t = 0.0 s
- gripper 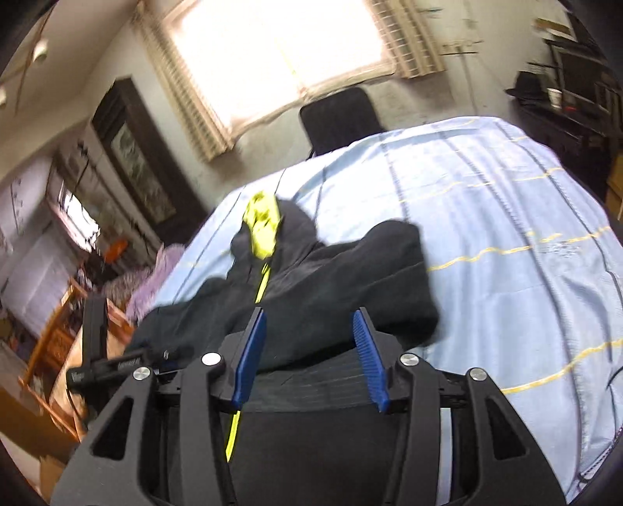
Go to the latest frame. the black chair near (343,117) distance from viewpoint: 1156 mm
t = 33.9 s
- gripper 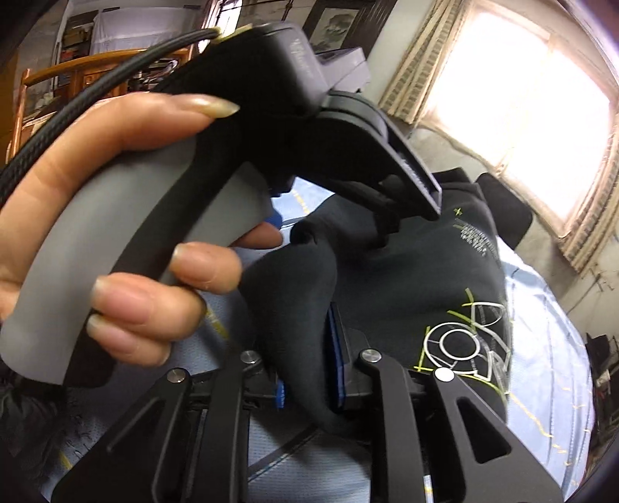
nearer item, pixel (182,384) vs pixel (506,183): Pixel (182,384)
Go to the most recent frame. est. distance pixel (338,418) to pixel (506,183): 1414 mm
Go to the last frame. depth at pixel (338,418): 78 mm
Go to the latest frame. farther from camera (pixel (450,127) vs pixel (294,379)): Pixel (450,127)
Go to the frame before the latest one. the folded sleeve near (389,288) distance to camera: 205 mm
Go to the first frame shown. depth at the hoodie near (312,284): 270 mm
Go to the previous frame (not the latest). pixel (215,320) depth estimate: 335 mm
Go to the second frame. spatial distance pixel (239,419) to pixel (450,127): 1554 mm
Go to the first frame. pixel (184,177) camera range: 1585 mm
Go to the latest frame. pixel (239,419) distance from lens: 54 mm
